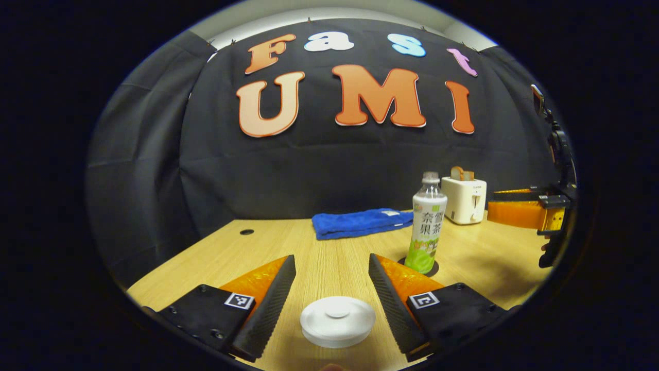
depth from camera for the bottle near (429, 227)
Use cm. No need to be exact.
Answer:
24 centimeters or so.
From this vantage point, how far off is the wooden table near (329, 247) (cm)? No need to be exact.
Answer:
Close to 47 centimeters.
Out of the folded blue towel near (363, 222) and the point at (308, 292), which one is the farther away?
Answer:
That's the folded blue towel near (363, 222).
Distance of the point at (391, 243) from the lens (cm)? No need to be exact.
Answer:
That's 44 centimeters.
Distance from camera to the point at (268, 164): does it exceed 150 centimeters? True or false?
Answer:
False
